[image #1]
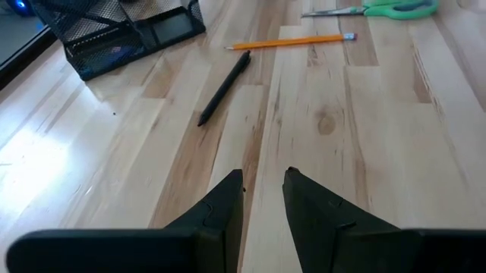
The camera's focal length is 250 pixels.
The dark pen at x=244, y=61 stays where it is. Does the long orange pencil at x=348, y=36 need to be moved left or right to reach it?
left
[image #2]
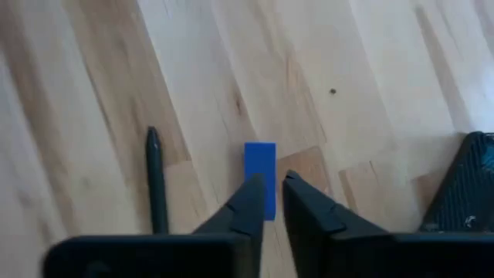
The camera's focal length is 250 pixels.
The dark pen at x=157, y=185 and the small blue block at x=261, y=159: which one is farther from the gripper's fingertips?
dark pen
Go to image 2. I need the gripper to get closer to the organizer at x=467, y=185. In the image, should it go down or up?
down
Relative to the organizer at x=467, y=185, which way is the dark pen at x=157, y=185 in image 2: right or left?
left
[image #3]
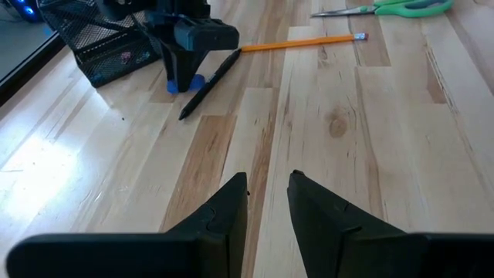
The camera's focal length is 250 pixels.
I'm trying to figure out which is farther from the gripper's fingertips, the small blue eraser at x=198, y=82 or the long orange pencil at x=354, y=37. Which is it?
long orange pencil
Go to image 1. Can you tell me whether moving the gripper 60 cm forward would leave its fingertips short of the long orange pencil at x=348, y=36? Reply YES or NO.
NO
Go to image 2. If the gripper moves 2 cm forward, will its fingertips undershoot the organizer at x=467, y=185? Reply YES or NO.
YES
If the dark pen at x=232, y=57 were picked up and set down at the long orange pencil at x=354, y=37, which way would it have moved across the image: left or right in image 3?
right
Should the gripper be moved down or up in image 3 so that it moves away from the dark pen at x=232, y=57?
down
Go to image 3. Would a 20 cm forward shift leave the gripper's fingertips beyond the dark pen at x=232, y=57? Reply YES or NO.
NO
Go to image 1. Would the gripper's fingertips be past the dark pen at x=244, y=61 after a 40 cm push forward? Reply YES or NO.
YES
